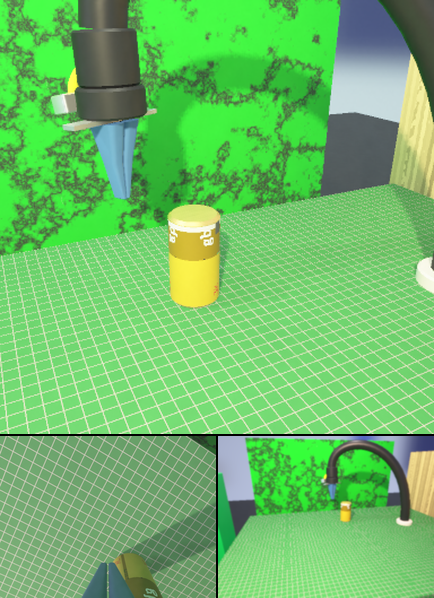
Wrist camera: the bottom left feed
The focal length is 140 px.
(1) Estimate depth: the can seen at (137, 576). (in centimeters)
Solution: Roughly 18.6 cm.
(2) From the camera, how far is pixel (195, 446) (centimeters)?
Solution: Depth: 21.5 cm.
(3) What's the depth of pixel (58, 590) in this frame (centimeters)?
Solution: Roughly 27.2 cm.
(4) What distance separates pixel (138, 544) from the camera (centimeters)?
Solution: The depth is 25.2 cm.
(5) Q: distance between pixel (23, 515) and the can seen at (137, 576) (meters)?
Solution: They're about 0.208 m apart.
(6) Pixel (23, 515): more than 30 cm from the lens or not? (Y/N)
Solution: N
